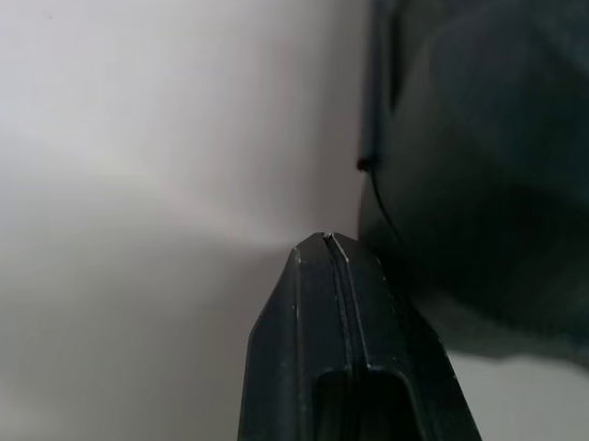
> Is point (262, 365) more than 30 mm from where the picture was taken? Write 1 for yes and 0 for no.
1
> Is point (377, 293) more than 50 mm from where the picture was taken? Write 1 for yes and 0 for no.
1
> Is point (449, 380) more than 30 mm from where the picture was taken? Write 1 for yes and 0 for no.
1
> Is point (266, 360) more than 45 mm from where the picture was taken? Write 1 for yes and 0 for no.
1
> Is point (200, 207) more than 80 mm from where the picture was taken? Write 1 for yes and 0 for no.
1
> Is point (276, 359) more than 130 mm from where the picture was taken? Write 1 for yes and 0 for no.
0
